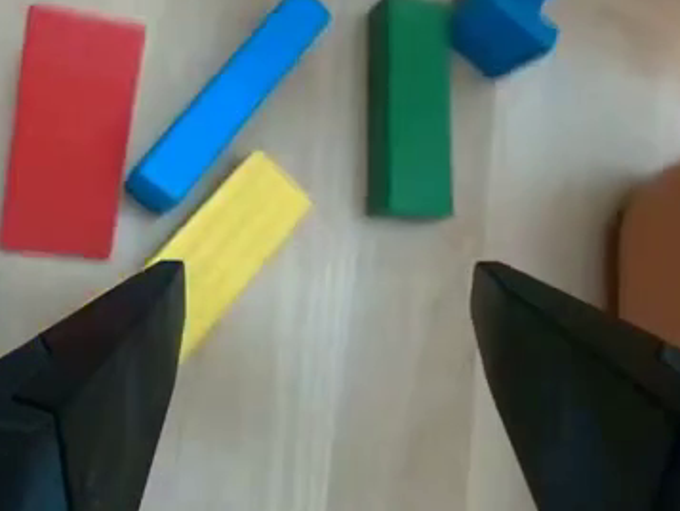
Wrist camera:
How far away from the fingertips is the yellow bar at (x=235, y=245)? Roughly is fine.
6 centimeters.
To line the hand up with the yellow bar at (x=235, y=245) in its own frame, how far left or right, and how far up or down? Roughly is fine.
Left by 2 centimeters / down by 2 centimeters.
